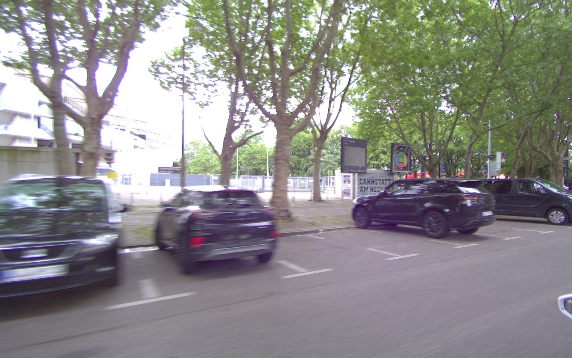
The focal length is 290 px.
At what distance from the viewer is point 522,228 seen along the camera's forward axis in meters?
10.3

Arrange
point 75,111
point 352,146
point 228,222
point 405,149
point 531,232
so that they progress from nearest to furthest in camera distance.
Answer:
point 228,222
point 531,232
point 75,111
point 352,146
point 405,149

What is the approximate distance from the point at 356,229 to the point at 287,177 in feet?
11.4

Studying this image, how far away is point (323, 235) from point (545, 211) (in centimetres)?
1032

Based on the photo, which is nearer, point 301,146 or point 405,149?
point 405,149

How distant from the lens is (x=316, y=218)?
12323 mm

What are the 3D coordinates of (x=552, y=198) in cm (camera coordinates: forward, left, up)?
(1223, -1101, -71)

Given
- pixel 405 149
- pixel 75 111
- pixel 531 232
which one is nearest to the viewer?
pixel 531 232

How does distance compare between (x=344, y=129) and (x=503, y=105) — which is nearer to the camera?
(x=503, y=105)

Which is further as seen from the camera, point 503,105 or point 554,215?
point 503,105

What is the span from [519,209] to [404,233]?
25.7ft

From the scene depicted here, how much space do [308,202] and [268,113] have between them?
28.5 feet

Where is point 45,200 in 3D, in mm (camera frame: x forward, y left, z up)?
(5456, 4512, -336)

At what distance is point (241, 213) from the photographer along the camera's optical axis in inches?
198

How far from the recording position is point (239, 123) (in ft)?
60.6

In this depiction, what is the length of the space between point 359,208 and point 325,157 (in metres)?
47.2

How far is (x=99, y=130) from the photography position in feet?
47.7

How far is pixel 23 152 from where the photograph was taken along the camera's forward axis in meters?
17.5

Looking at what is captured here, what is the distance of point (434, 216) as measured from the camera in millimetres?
8806

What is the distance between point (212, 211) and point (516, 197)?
47.1 feet

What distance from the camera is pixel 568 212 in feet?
38.7

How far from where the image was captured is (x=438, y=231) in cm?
871

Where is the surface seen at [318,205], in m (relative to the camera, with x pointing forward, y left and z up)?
(18.58, -1.95, -1.45)
